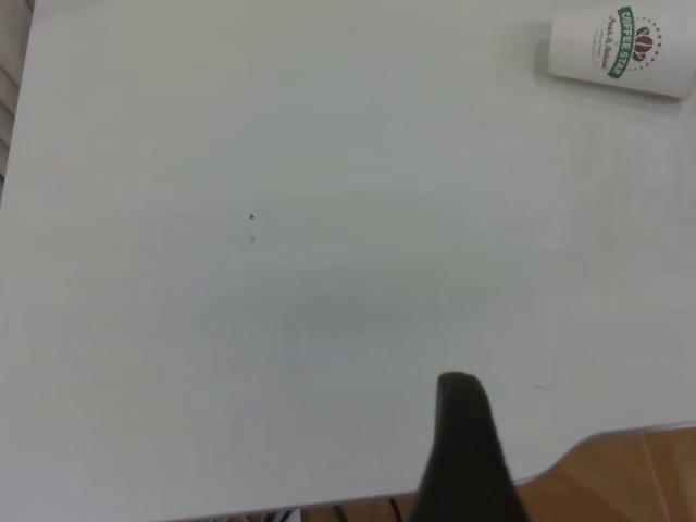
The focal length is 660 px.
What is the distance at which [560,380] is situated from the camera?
48.0cm

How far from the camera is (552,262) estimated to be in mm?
519

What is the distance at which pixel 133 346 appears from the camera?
0.505 metres

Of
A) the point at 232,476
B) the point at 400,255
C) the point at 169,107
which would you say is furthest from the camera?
the point at 169,107

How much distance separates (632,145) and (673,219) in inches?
2.92

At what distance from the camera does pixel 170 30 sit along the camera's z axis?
2.096 ft

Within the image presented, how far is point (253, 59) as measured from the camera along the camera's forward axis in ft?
2.033

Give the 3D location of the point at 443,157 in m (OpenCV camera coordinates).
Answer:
(0.074, -0.095, 0.565)

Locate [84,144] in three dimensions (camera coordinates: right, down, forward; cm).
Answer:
(-23.6, -10.9, 58.6)

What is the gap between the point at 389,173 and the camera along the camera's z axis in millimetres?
561

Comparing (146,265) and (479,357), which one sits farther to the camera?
(146,265)

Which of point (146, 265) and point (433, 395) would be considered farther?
point (146, 265)

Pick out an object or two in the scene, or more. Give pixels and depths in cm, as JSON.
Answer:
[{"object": "wooden floor", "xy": [632, 477], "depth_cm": 85.2}, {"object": "cup", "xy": [623, 48], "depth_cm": 53.1}]

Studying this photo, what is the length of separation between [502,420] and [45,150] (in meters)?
0.444

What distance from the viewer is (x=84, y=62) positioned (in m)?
0.627

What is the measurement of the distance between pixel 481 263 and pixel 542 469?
158 millimetres

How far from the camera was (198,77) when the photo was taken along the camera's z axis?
613 millimetres

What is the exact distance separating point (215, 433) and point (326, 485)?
0.087m
